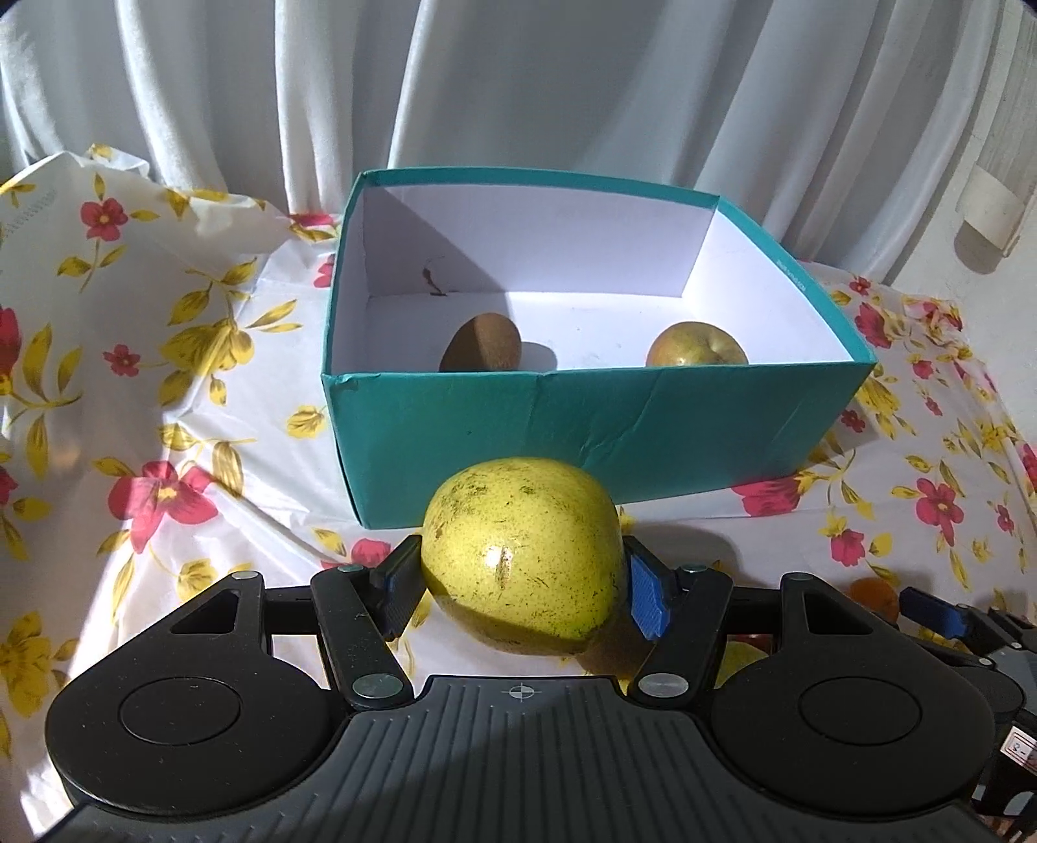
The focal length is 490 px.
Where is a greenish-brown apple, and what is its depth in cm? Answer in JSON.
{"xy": [697, 345], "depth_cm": 28.1}
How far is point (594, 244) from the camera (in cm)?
36.3
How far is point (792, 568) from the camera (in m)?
0.252
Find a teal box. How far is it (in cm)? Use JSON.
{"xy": [583, 421], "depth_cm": 19.8}
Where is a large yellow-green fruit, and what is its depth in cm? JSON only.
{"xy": [522, 551], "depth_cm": 11.1}
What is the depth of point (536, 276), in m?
0.379
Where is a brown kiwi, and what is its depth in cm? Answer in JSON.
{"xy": [481, 344], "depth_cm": 28.4}
